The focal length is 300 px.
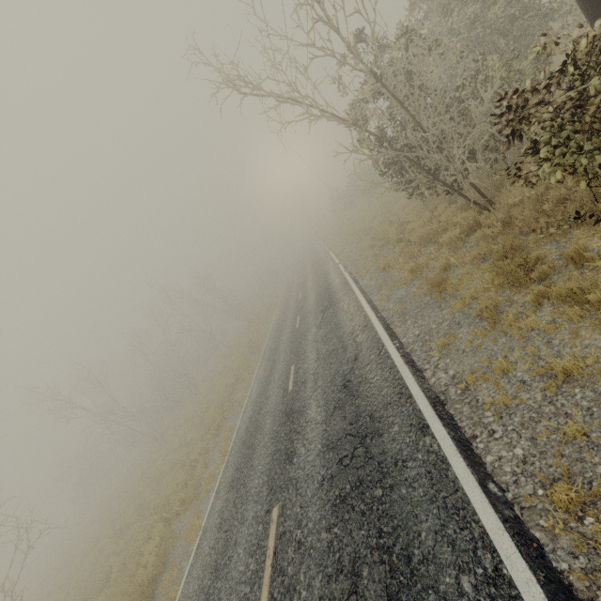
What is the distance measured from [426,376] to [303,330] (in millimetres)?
8856

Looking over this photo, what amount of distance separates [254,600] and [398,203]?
16772 millimetres

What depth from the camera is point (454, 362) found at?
5262 mm

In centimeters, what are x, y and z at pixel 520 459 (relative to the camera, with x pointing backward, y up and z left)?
(-337, -179, -247)

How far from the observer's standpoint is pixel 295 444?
714 cm

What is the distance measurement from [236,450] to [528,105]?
11.5 metres

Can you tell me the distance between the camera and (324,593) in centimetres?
385

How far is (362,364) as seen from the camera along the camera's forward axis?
24.2ft

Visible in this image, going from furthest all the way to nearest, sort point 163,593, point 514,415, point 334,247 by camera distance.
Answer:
point 334,247, point 163,593, point 514,415

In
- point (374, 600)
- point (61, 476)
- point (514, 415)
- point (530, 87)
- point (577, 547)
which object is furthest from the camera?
point (61, 476)

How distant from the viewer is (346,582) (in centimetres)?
373

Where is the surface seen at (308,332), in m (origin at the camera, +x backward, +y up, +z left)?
(-13.13, -1.42, -0.35)

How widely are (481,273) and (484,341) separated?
1.98 meters

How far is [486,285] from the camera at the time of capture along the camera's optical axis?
19.4 ft

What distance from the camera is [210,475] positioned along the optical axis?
10789mm

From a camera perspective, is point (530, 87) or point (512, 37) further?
point (512, 37)

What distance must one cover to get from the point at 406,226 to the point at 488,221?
18.2 ft

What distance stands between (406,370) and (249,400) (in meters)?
9.36

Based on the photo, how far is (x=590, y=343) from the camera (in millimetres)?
3666

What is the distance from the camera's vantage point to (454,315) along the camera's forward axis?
6199 mm

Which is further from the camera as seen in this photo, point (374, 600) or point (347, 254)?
point (347, 254)

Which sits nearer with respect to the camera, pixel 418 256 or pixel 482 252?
pixel 482 252
